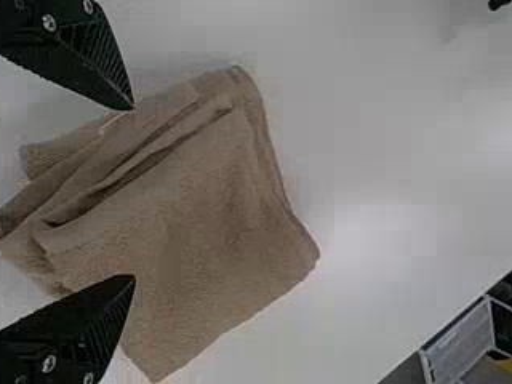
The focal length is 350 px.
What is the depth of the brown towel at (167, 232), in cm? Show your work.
Physical size ≈ 20.3 cm
Edge pixels: (40, 284), (282, 186)
Size in the image = √((282 − 40)² + (284 − 186)²) = 261 px
Depth = focal length × physical size ÷ size in the image = 350 × 20.3 ÷ 261 = 27.2 cm
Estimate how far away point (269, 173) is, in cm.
31.2
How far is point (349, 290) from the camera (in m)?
0.406
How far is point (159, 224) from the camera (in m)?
0.271
